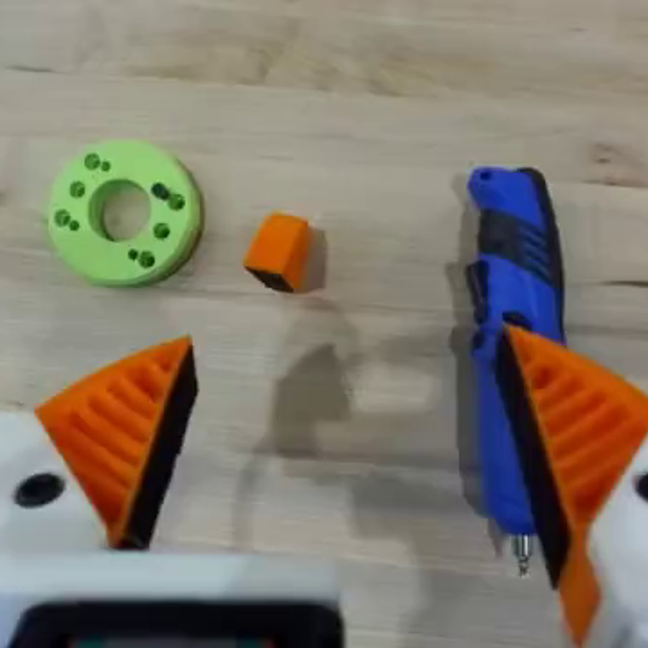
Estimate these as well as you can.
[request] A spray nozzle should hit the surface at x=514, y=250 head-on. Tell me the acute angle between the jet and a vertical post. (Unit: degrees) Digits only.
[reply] 10
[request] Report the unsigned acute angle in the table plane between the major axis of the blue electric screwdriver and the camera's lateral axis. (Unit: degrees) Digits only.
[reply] 90
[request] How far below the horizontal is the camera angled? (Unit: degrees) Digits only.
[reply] 85
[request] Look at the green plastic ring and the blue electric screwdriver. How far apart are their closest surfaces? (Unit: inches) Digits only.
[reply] 6
